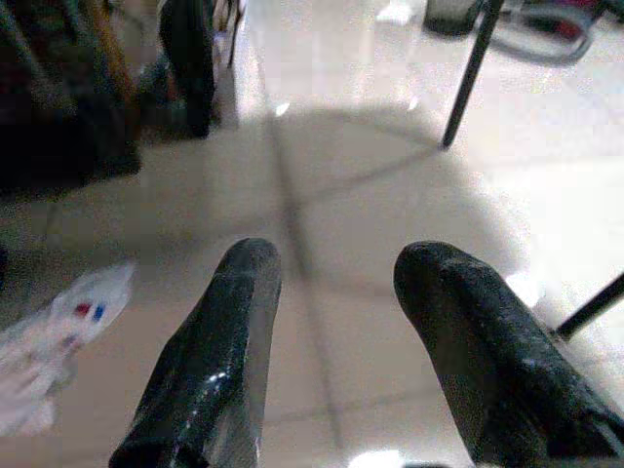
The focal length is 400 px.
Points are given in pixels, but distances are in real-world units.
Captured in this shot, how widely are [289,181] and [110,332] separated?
1.638ft

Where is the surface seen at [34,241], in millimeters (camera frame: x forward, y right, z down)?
(849, -600, 24)

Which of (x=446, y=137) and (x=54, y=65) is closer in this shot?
(x=54, y=65)

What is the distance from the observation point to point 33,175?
0.95 meters

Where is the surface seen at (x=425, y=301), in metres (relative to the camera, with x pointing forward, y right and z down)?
(0.087, 0.025, 0.016)

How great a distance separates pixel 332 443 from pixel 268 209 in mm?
497

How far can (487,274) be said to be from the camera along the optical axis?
0.07 meters

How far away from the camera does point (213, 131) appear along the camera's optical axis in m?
1.09

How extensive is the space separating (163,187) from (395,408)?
0.70m

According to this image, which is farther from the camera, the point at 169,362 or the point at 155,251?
the point at 155,251

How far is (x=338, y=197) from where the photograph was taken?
929 millimetres

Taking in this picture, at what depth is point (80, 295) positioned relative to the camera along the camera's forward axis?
753 millimetres

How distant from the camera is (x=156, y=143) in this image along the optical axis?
1.05 metres

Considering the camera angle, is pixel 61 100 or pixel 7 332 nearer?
pixel 7 332

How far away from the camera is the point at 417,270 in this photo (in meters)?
0.09

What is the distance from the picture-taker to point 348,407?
644 mm

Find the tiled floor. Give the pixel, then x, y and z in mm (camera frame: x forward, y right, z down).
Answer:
(331, 196), at (929, 46, -79)

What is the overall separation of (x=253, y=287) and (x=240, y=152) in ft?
3.27
